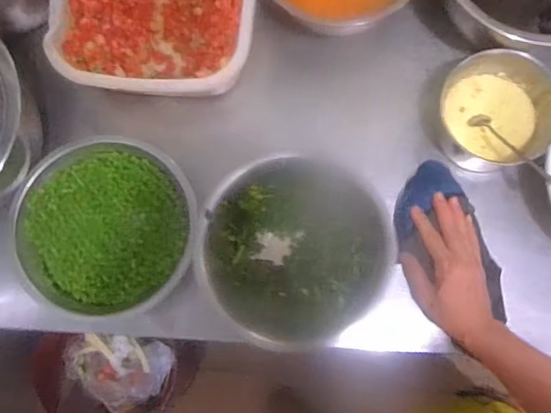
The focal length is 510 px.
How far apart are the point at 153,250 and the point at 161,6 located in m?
0.34

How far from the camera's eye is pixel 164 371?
49.35 inches

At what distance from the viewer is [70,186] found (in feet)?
2.23

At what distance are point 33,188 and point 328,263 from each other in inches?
15.30

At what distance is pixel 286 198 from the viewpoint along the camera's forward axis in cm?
67.8

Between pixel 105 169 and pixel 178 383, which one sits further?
pixel 178 383

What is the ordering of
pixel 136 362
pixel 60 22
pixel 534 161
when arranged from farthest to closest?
pixel 136 362 > pixel 60 22 > pixel 534 161

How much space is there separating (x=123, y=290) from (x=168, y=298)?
0.06m

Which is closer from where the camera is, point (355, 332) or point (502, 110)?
point (502, 110)

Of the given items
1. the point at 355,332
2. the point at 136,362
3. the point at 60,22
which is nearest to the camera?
the point at 60,22

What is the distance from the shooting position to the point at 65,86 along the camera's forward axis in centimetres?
80.1

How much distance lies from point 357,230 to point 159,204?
0.26 meters

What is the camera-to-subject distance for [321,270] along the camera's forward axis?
2.171 ft

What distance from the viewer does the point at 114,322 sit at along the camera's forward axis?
24.67 inches

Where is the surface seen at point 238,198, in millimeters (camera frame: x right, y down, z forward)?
(-46, -10, 646)

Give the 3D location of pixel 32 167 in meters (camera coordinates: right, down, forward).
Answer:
(-0.308, -0.049, 0.665)

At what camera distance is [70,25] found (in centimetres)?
68.5

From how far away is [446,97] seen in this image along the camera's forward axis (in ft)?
2.26

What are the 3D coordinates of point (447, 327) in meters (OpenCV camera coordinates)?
(0.214, 0.149, 0.610)

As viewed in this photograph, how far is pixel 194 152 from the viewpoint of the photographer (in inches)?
31.74

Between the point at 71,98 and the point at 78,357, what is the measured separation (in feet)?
2.21

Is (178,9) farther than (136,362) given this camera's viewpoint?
No

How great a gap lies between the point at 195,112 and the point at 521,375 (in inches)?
22.50
